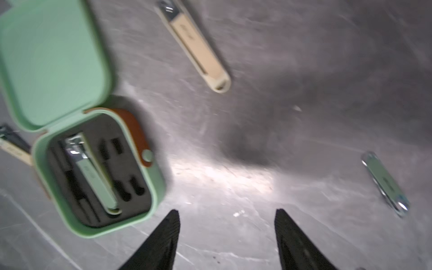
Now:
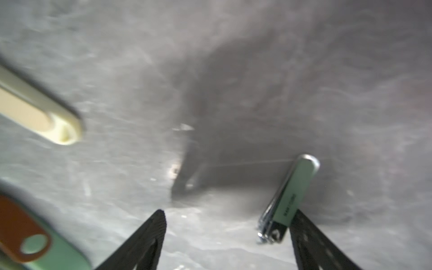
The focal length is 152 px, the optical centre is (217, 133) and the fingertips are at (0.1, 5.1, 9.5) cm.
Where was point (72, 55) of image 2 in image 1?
[248, 42]
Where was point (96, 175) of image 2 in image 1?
[216, 120]
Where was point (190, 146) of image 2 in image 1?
[295, 121]
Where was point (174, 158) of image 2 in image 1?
[280, 126]
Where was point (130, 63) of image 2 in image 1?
[282, 60]
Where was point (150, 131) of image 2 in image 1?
[273, 104]
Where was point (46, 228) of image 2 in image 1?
[151, 149]
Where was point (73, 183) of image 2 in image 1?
[195, 121]
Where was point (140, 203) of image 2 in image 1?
[238, 150]
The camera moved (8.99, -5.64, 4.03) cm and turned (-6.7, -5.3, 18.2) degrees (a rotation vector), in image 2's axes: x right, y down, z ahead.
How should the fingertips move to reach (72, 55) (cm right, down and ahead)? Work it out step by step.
Same point in image 1: (248, 42)
Lens distortion: small
With the camera's turn undone = (248, 42) rotated by (6.7, 5.3, -18.2) degrees = (230, 6)
Disparity in x = 230 - 72 = 158 px
Pixels from centre = 230 - 217 = 13 px
Depth = (focal length * move right - pixels from centre * move ahead) / disparity = (152 * 8.99 - 13 * 4.03) / 158 = (1366.48 - 52.39) / 158 = 1314.09 / 158 = 8.3 cm
Right of the camera ≈ -8.1 cm
Down from the camera ≈ -4.0 cm
Offset = (right, down, depth) - fingertips = (-8.1, -4.0, 8.3) - (0.1, 5.1, 9.5) = (-8.2, -9.1, -1.2) cm
Between the fingers? no
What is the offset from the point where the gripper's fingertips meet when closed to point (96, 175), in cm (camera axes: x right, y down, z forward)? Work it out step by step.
Same point in image 1: (216, 120)
Lens distortion: small
With the camera's turn undone = (216, 120) rotated by (6.7, 5.3, -18.2) degrees = (223, 101)
Disparity in x = 223 - 96 = 127 px
Pixels from centre = 223 - 217 = 6 px
Depth = (focal length * move right - pixels from centre * move ahead) / disparity = (152 * 8.99 - 6 * 4.03) / 127 = (1366.48 - 24.18) / 127 = 1342.3 / 127 = 10.6 cm
Right of the camera = (x - centre x) * depth / focal length = (96 - 217) * 10.6 / 152 = -8.4 cm
Down from the camera = (y - centre y) * depth / focal length = (175 - 133) * 10.6 / 152 = 2.9 cm
Offset = (right, down, depth) - fingertips = (-8.4, 2.9, 10.6) - (0.1, 5.1, 9.5) = (-8.5, -2.2, 1.1) cm
Between the fingers? no
